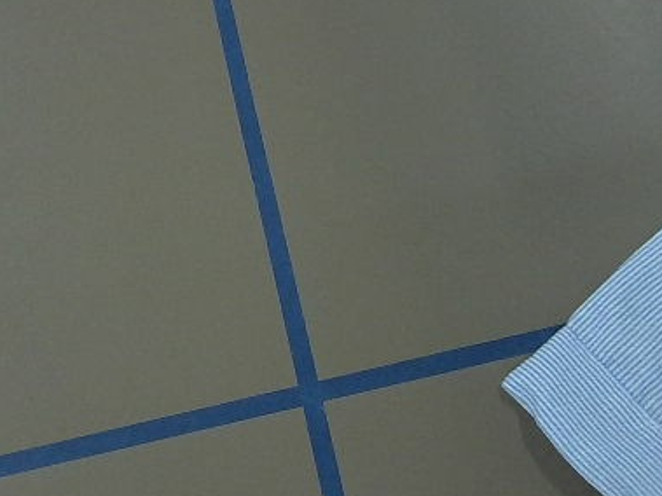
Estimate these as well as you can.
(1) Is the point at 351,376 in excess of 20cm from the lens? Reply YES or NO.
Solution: YES.
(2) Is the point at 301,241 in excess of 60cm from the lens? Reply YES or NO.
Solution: NO.
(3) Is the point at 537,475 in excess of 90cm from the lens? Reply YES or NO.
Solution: NO.
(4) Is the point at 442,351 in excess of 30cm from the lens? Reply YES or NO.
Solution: YES.
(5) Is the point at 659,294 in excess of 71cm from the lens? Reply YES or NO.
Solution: NO.
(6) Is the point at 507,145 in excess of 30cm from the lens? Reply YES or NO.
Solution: YES.
